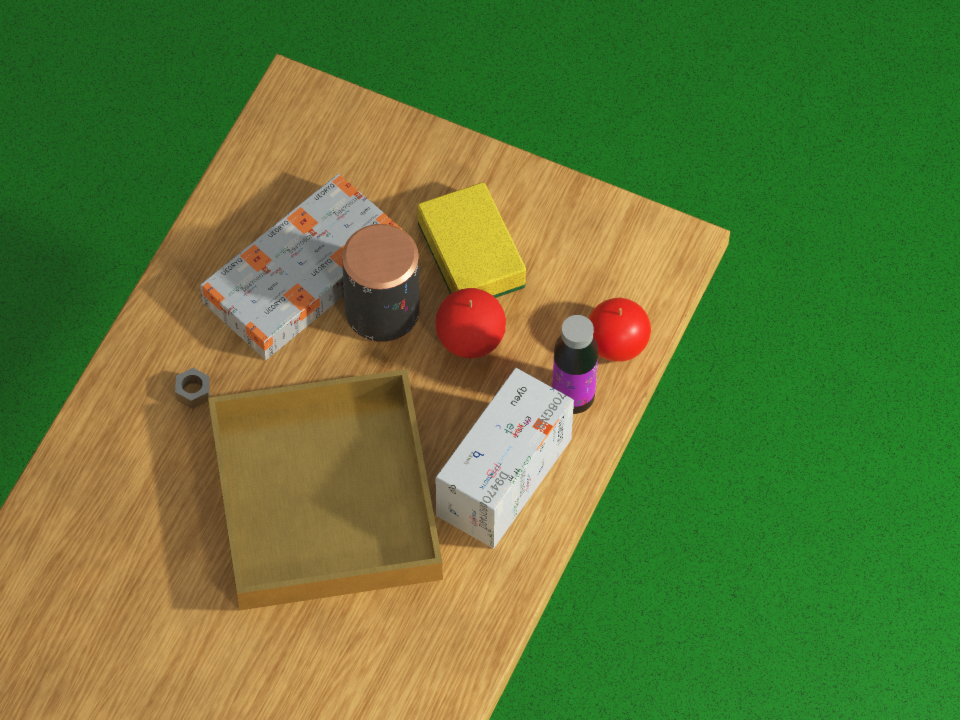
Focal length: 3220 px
Measured from the camera, the can @ (381,282) is 3.10 m away.
The actual distance between the surface at (358,207) and the box @ (291,268) is close to 0.10 m.
The straight-line distance between the bottle @ (576,362) and the surface at (327,388) is 0.25 m.
The distance between the lens and the bottle @ (576,362) is 3.07 m.
From the viewpoint of this photo, the tray @ (325,489) is 3.10 m away.
